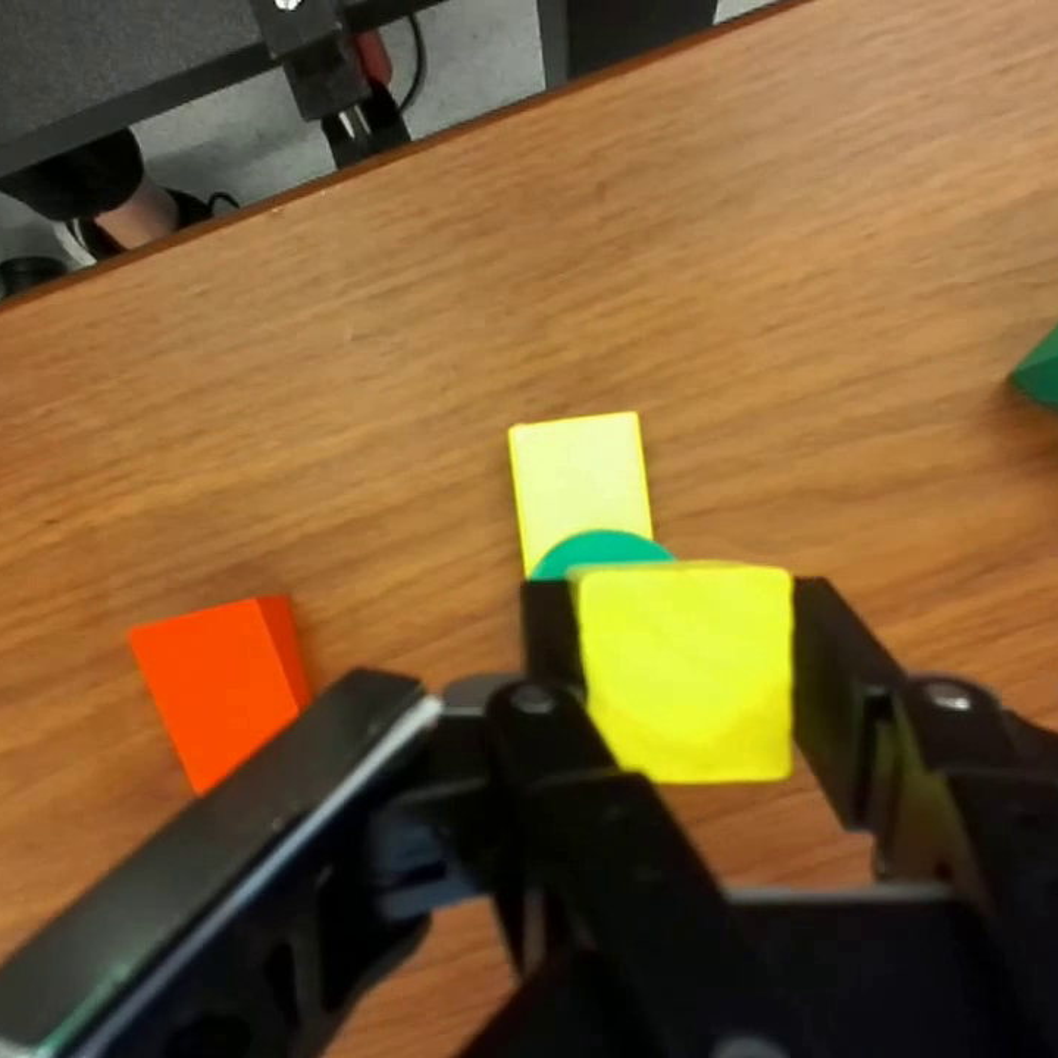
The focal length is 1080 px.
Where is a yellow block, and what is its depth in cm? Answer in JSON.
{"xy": [688, 626], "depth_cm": 15.7}
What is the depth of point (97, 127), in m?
0.290
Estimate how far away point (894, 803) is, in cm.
12.1
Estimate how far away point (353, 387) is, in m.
0.261
